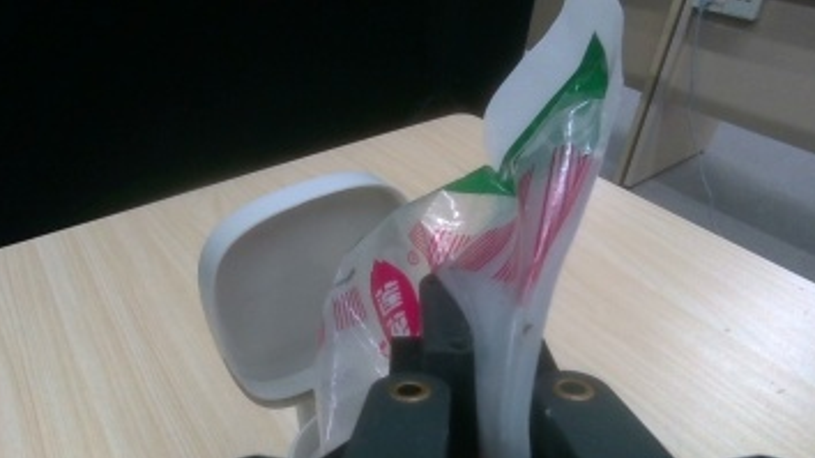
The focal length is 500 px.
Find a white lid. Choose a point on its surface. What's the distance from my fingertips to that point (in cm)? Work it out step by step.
Where the fingertips would meet: pixel (453, 303), depth ~ 11.2 cm
White lid: pixel (272, 252), depth ~ 14.7 cm
Ahead = object depth - fingertip depth = 14.7 - 11.2 = 3.5 cm
Right of the fingertips ~ -5.0 cm
Down from the fingertips ~ -1.3 cm
Distance = sqrt(ahead**2 + right**2 + down**2) = sqrt(3.5**2 + (-5.0)**2 + (-1.3)**2) = 6.2 cm
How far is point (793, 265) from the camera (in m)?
1.540
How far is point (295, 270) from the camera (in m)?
0.157
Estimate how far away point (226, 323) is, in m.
0.148
